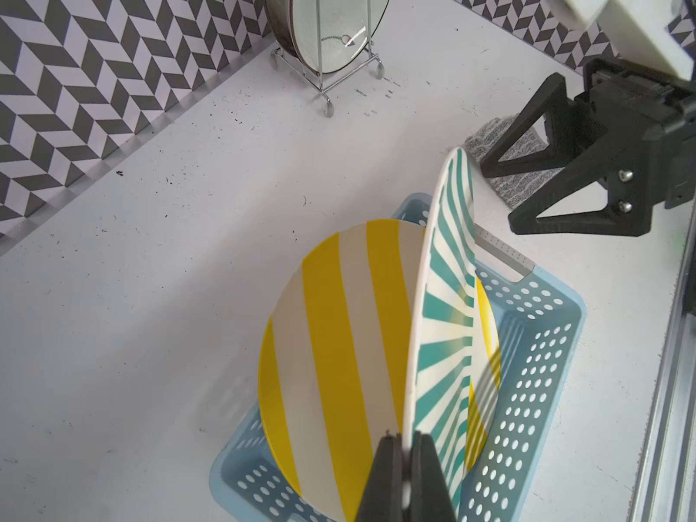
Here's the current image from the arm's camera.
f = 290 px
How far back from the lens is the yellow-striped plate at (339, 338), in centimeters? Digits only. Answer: 20.3
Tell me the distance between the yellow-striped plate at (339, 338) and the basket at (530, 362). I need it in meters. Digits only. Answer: 0.239
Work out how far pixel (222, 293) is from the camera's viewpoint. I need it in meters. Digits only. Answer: 0.348
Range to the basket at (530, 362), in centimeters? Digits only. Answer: 30.3
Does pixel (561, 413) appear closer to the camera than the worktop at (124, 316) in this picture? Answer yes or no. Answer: Yes
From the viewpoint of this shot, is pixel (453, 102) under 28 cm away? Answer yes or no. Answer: No
